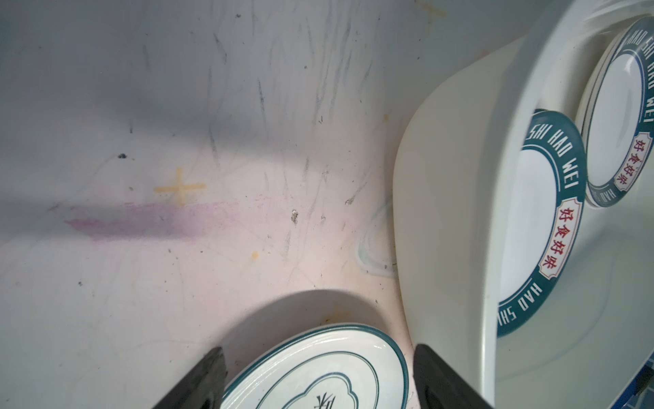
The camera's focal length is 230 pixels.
Please compare the spot at (204, 346) and the spot at (166, 191) and say which is nearer to the camera.
Answer:
The spot at (166, 191).
Looking at this photo, what's the depth of the spot at (336, 275)?
Answer:
17.3 centimeters.
How far is the spot at (121, 277) beyond the spot at (50, 121) as seen from the camera?
Answer:
2.1 centimeters.
